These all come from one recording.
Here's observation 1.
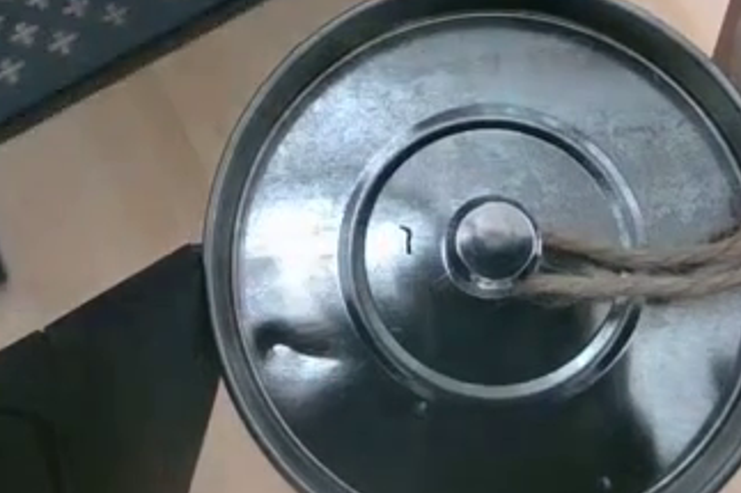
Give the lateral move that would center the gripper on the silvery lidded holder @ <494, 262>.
0.001 metres to the right.
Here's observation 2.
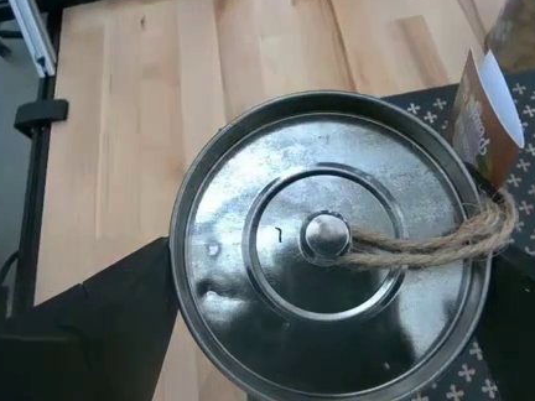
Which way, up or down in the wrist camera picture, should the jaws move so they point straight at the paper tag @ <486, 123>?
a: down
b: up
b
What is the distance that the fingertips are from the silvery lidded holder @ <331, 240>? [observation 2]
0.017 metres.
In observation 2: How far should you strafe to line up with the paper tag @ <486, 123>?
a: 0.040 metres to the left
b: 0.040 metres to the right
b
